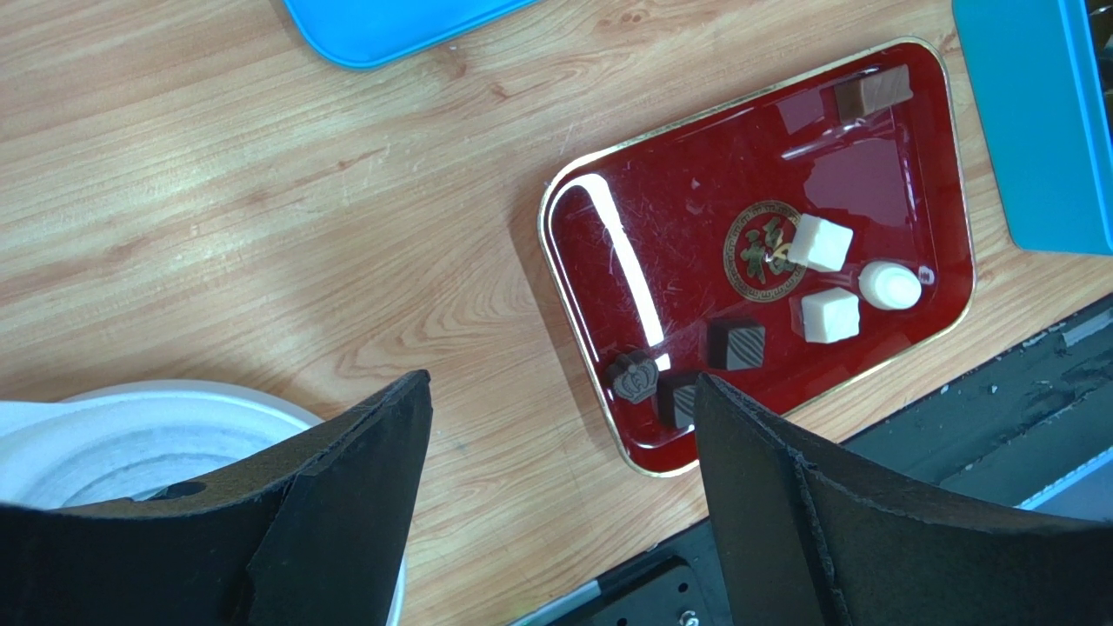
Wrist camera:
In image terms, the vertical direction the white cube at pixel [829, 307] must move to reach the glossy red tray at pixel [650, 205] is up.
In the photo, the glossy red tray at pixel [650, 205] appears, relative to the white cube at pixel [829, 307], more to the left.
